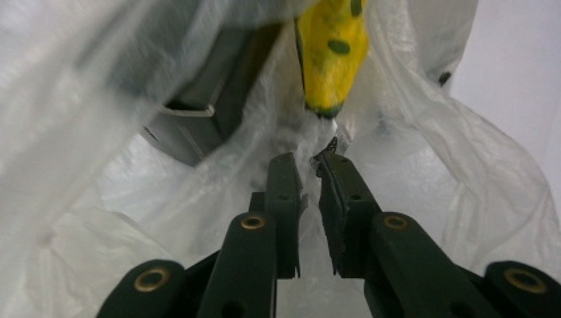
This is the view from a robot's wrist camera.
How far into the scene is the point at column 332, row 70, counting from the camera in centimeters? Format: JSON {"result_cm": 10.2}
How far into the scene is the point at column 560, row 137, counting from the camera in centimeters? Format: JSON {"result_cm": 14.7}
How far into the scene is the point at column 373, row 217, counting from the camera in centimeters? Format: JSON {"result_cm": 7.2}
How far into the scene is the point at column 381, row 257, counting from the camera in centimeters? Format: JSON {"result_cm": 6.3}
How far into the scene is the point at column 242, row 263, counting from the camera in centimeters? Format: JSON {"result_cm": 6.0}
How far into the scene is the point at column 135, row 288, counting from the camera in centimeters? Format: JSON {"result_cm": 5.4}
